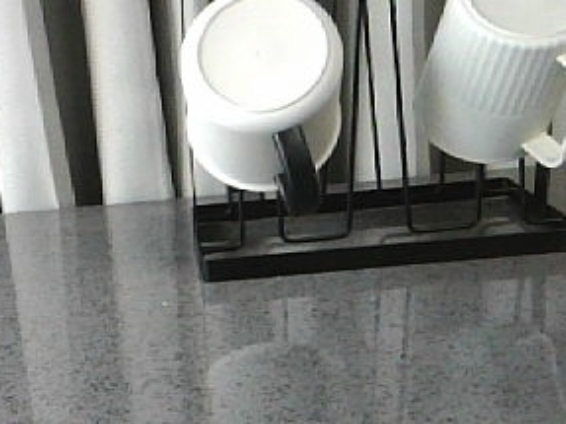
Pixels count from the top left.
Question: What distance separates the spot at 472,58 from the camera?
Options: 0.56 m | 1.21 m
Answer: 0.56 m

Question: How long would a straight line from the spot at 314,139 to the spot at 359,318 be?
Options: 0.11 m | 0.07 m | 0.15 m
Answer: 0.11 m

Question: Find the distance between the spot at 359,318 and the camera.
Options: 0.52 m | 2.01 m | 1.02 m | 0.26 m
Answer: 0.52 m

Question: The spot at 156,263 is further than the spot at 109,379 by how much?
Options: 0.08 m | 0.17 m | 0.11 m
Answer: 0.17 m

Question: Please estimate how far the spot at 109,379 lies from the spot at 156,263.
Options: 0.17 m | 0.12 m
Answer: 0.17 m

Question: Could you work out the distance between the spot at 71,320 and the spot at 472,58?
Options: 0.15 m | 0.26 m
Answer: 0.26 m

